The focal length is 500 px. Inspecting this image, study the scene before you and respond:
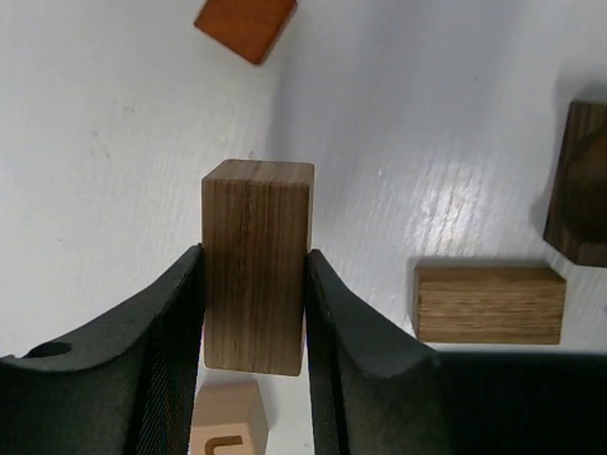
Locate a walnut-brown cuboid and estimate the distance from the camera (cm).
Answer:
[259,203], 13.6 cm

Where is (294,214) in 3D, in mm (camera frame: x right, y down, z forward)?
(-3, -4, 136)

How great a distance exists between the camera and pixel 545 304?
211mm

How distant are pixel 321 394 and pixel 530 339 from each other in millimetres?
148

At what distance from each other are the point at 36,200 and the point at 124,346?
0.594 ft

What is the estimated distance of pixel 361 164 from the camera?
212 millimetres

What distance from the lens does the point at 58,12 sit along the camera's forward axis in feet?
0.654

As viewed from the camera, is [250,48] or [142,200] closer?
[250,48]

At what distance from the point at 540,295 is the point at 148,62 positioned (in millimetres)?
190

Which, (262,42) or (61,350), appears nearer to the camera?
(61,350)

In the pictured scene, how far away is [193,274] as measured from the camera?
0.406 feet

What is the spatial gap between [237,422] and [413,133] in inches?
5.73

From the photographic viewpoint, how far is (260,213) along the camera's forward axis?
13.6 cm

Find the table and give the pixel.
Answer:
(24, 146)

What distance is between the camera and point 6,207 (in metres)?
0.227

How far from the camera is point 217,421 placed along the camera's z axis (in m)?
0.222

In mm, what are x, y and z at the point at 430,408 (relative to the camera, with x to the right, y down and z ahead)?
(10, 15, 41)

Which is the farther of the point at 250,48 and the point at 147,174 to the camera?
the point at 147,174

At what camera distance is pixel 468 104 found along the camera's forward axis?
203 millimetres
